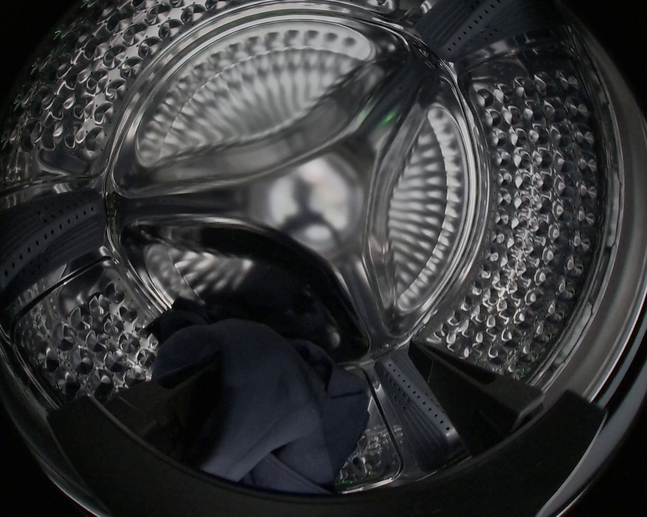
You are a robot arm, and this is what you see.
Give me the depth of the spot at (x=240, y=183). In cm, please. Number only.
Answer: 12.9
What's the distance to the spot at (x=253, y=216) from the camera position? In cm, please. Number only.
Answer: 14.3
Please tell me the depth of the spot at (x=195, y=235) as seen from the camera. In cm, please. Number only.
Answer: 15.0
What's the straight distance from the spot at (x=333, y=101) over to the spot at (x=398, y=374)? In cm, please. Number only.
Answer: 30.8
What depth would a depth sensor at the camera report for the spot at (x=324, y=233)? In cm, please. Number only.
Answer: 15.7
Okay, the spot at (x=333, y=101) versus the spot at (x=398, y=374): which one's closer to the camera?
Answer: spot at (x=333, y=101)
